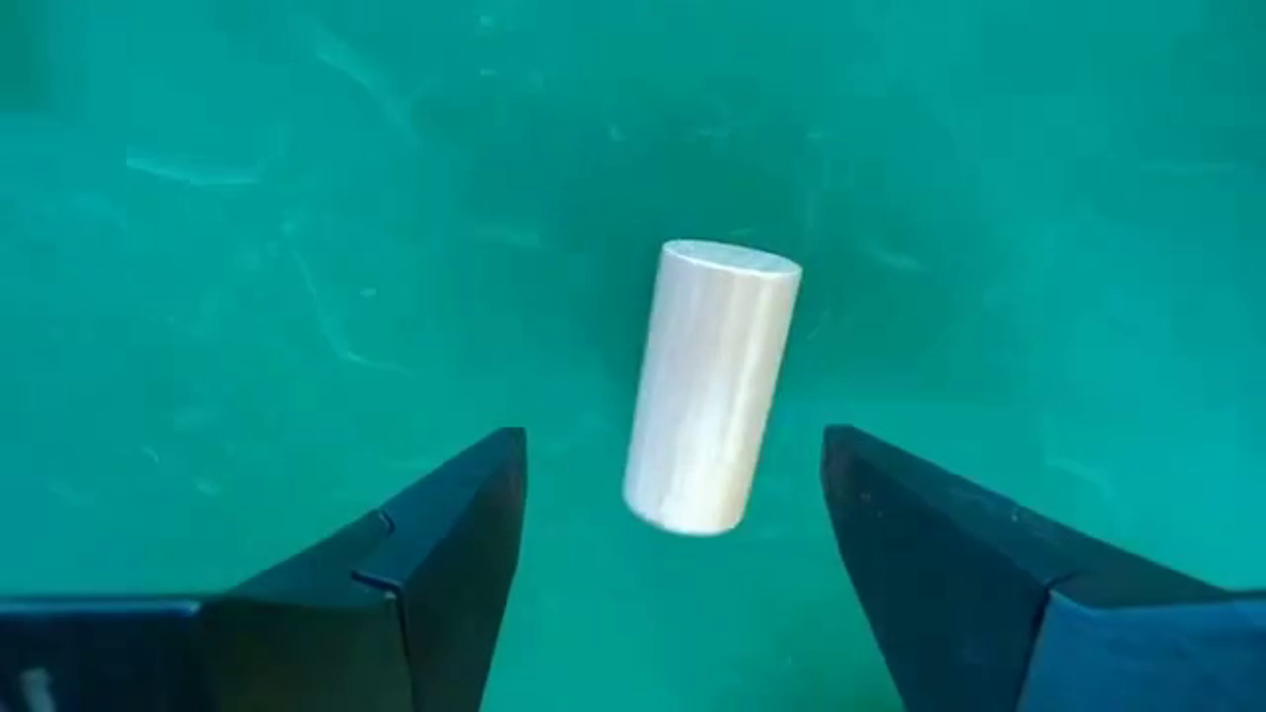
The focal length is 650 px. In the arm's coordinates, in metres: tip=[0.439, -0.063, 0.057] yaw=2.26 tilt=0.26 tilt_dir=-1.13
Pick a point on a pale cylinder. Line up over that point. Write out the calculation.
Pale cylinder: pixel (711, 386)
Going straight down, the gripper lands at: (711, 406)
Offset right in the image ≈ 0.000 m
Offset up in the image ≈ 0.004 m
Image right, in the arm's axes = (cos(yaw), sin(yaw)) = (cos(2.26), sin(2.26)) = (-0.636, 0.772)
Image up, in the arm's axes = (-sin(yaw), cos(yaw)) = (-0.772, -0.636)
Move = offset right × image right + offset up × image up = 0.000 × (-0.636, 0.772) + 0.004 × (-0.772, -0.636) = (-0.003, -0.003) m
New position = tip + move = (0.439, -0.063) + (-0.003, -0.003) = (0.436, -0.066) m
Length of the move = √((-0.003)² + (-0.003)²) = 0.004 m
Lined up already (within 0.02 m)? 0.004 < 0.02, so yes
